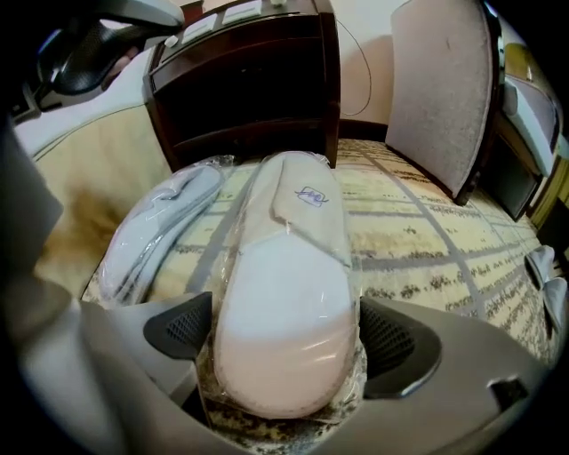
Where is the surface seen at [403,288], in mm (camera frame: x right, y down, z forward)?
(119, 58, 103)

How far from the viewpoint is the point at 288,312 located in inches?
2.27

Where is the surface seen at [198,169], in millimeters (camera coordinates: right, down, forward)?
(-168, -121, 222)

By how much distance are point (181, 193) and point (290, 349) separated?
241 mm

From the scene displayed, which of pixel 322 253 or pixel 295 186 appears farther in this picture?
pixel 295 186

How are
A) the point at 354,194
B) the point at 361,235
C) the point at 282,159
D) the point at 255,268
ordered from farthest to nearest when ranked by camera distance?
the point at 354,194
the point at 361,235
the point at 282,159
the point at 255,268

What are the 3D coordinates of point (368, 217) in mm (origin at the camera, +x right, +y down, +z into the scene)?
(123, -20, 179)

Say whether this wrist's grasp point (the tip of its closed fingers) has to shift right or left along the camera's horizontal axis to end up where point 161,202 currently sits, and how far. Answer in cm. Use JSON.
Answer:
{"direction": "left", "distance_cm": 17.9}

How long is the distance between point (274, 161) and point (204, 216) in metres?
0.16

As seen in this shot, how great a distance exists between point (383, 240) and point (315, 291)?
0.458ft

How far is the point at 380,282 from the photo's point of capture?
113 millimetres

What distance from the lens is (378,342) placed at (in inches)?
1.78

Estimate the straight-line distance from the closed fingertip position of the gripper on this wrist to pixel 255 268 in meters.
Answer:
0.05

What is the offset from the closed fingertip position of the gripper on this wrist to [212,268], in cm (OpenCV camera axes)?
(-7.8, -0.9, 3.6)

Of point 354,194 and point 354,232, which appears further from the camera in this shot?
point 354,194

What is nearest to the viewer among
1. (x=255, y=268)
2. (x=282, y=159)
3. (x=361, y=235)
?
(x=255, y=268)

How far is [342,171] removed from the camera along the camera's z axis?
299 mm

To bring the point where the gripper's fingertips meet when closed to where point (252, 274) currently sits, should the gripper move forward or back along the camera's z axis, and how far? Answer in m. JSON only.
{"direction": "back", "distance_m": 0.036}

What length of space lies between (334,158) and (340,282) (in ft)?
1.08

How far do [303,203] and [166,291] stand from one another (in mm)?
183

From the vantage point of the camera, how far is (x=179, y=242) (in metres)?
0.18

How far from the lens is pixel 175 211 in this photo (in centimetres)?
16.8

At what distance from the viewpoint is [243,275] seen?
0.07 m

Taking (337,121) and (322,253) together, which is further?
(337,121)

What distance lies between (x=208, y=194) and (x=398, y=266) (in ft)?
1.02

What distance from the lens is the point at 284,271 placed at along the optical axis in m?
0.07

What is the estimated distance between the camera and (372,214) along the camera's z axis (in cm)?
18.3
